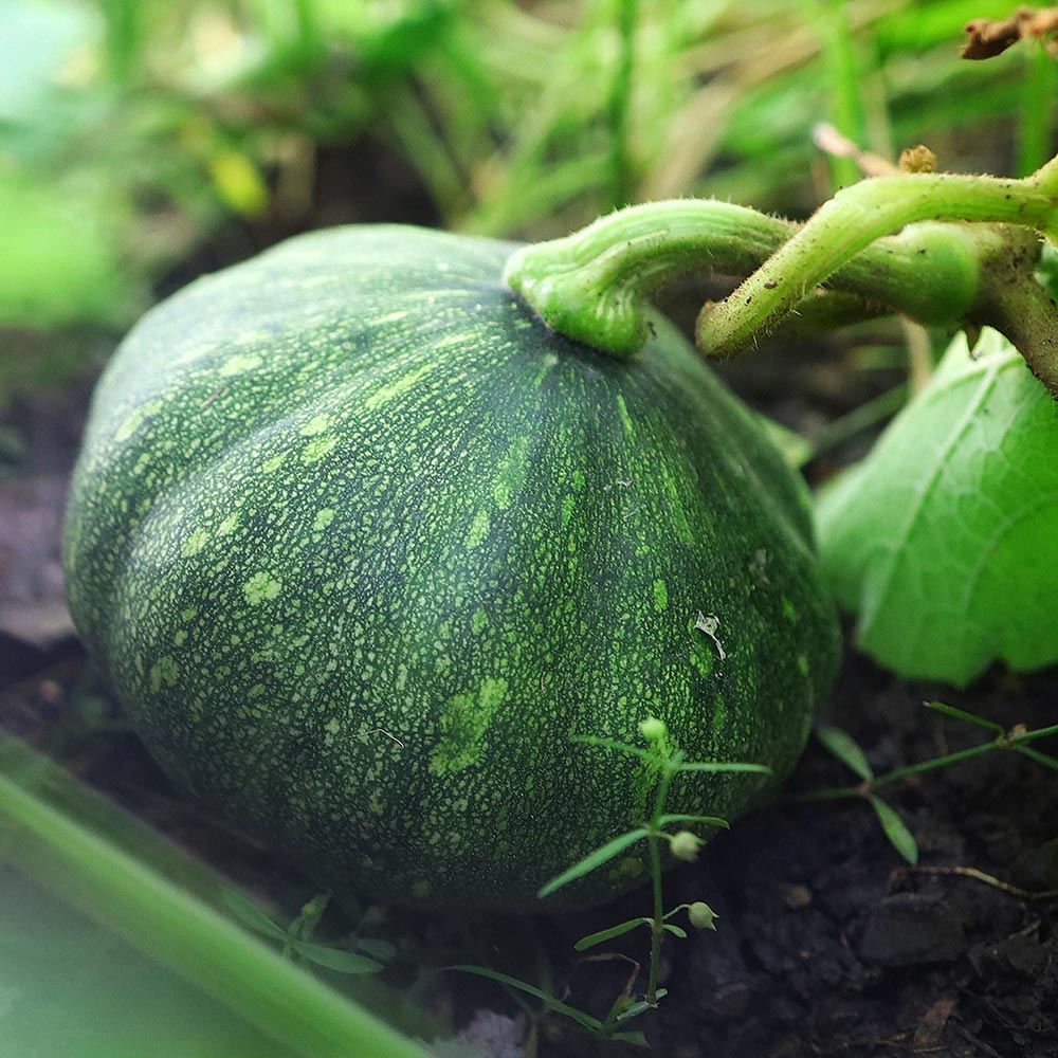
the green plant stalk seen at (x=723, y=243) real-world length (cm) = 10
width across the green pumpkin seen at (x=436, y=570) (cm) = 16
real distance the green plant stalk seen at (x=723, y=243) to the green pumpkin seen at (x=436, y=570) (cm) = 9
the narrow green leaf blade seen at (x=534, y=992) len (cm) = 3
distance camera to the green plant stalk seen at (x=723, y=243) (cm) = 36
